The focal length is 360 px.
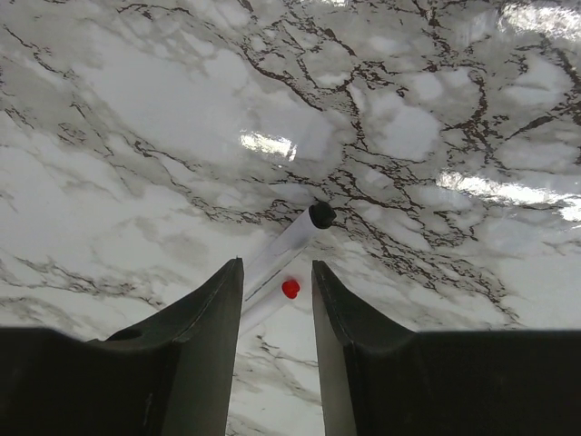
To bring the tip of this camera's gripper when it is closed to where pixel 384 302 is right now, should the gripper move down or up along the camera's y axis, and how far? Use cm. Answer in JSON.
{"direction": "down", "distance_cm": 2.3}

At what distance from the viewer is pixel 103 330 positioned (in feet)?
0.812

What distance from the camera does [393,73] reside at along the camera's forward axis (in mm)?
128

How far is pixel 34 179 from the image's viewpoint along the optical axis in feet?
0.625

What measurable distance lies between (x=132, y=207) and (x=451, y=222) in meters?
0.156

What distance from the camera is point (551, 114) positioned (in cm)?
12.4

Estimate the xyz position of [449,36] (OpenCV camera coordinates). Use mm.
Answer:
(53, -63, 119)

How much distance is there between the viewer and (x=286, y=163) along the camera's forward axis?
6.10 inches

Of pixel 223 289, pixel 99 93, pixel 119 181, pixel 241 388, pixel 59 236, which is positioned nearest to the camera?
pixel 223 289

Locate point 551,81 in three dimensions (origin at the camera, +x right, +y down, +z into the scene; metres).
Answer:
(0.088, -0.048, 0.119)

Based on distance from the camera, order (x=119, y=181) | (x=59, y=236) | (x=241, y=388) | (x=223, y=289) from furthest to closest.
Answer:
1. (x=241, y=388)
2. (x=59, y=236)
3. (x=119, y=181)
4. (x=223, y=289)

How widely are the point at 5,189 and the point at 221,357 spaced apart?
0.183 meters

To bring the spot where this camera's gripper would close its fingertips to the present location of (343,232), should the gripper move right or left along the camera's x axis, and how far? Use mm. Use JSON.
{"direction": "right", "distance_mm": 30}

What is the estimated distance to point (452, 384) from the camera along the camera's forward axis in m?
0.031

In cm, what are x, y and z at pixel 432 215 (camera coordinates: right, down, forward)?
(6.0, -0.3, 15.3)

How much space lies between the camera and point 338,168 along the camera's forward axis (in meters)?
0.151

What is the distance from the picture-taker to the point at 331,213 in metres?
0.158

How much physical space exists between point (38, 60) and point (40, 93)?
0.015 m

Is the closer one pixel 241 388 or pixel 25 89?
pixel 25 89

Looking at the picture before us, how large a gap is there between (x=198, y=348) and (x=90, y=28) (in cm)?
14.0

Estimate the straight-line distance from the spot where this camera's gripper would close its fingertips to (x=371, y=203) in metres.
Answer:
0.049

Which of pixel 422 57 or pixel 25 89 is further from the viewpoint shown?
pixel 25 89

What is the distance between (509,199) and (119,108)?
0.171 metres

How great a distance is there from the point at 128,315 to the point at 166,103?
14.9 centimetres

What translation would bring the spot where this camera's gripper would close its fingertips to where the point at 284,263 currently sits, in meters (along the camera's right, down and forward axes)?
(0.002, 0.002, 0.032)

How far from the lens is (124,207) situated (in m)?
0.187

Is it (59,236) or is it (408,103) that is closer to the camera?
(408,103)
